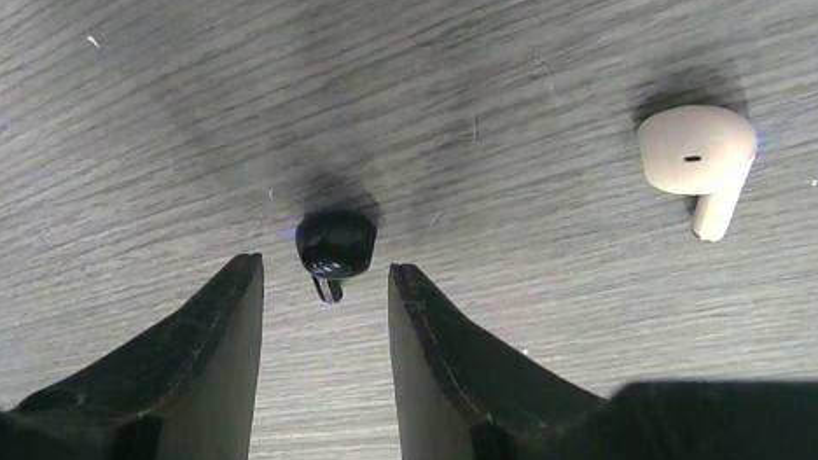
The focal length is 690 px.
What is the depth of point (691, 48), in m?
0.110
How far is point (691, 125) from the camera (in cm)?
11.1
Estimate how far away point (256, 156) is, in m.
0.149
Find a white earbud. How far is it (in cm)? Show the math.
Pixel: (700, 147)
Edge pixels: (641, 146), (742, 185)
Apparent size = √((742 - 641)² + (185 - 146)²) = 108 px
Actual size ≈ 1.8 cm
Distance = focal length × actual size / apparent size = 690 × 1.8 / 108 = 11.5 cm
